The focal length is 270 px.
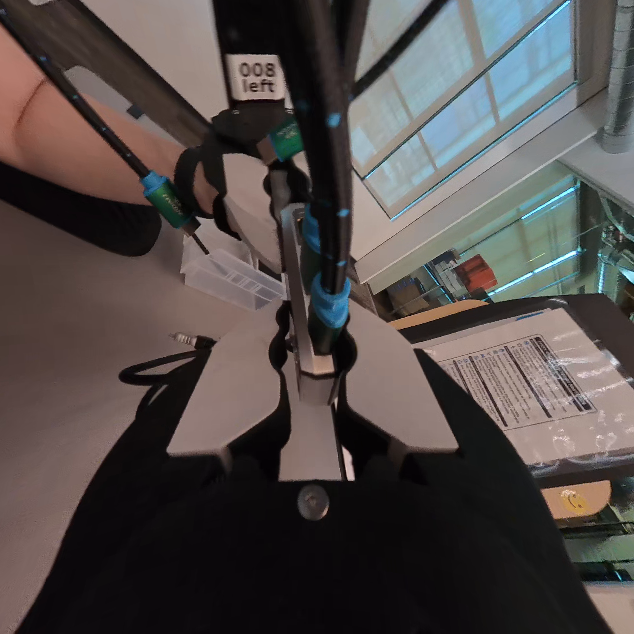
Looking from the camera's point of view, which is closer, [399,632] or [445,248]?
[399,632]

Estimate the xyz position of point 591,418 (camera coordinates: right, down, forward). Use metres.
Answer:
(0.371, 0.138, 0.359)

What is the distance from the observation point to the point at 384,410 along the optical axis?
2.84 inches

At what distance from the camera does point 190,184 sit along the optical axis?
0.220m

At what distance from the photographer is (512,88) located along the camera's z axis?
256.3cm

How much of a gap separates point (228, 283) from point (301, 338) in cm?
34.1

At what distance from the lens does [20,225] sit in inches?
11.02

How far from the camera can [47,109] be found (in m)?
0.253

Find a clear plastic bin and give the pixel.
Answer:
[233,278]

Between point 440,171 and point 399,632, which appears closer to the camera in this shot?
point 399,632

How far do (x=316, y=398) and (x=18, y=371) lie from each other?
27.8 cm

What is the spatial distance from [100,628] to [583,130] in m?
4.041

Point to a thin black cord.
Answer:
(147, 380)

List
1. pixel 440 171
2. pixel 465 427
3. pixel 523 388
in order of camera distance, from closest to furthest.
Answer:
pixel 465 427 < pixel 523 388 < pixel 440 171

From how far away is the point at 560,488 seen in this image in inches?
13.34

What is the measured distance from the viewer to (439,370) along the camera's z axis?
0.085 metres

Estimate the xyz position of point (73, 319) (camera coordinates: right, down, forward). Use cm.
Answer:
(-25.1, 0.3, 27.4)

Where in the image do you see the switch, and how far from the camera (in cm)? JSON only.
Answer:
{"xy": [298, 308], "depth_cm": 11.0}

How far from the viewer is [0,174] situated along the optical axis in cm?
27.6
